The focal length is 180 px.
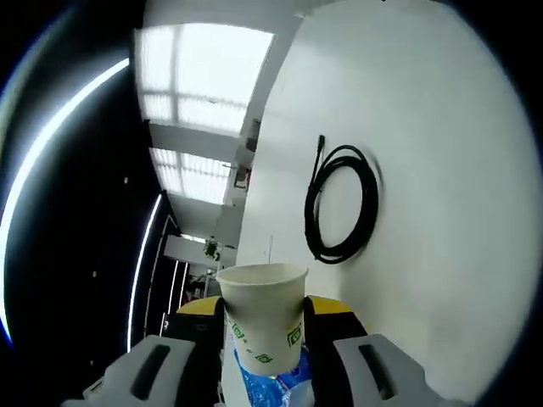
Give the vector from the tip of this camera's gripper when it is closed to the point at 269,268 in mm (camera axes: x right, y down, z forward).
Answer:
(4, -6, 25)

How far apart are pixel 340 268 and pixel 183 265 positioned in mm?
6396

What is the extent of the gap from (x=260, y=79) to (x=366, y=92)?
7.014 feet

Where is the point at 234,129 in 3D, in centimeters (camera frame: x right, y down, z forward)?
(-50.3, -133.2, 252.2)

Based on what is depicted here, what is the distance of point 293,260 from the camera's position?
292 millimetres

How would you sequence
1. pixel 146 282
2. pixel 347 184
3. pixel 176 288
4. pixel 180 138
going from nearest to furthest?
1. pixel 347 184
2. pixel 180 138
3. pixel 146 282
4. pixel 176 288

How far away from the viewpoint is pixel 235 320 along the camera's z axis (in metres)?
0.100

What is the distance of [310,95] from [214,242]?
11.840 feet

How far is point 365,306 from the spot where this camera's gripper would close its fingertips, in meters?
0.093

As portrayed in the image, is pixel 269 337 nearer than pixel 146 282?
Yes

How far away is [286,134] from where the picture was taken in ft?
1.709

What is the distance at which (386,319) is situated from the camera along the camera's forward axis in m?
0.099

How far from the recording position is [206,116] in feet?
7.557

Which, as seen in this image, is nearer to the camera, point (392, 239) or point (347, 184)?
point (392, 239)

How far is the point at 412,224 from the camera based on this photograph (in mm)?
102

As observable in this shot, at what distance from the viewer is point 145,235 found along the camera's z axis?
11.591 ft

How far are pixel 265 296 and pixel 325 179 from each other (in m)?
0.194

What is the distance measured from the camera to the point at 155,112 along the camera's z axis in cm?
214.2

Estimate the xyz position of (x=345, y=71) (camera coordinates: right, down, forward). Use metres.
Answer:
(0.136, -0.250, 0.214)

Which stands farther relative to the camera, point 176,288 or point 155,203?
point 176,288

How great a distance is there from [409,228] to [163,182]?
16.712 ft

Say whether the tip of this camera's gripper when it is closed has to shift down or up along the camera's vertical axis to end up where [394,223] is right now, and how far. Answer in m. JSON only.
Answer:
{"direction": "up", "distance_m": 0.044}

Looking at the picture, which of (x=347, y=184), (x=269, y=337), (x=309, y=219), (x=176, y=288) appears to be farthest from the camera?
(x=176, y=288)

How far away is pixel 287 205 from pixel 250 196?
60.7 cm

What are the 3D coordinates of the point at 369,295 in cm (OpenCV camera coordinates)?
(8.8, 6.9, 12.6)

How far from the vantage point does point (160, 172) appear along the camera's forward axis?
379.9cm

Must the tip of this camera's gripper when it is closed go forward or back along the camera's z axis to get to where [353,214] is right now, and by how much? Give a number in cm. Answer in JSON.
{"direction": "forward", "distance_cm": 5.0}
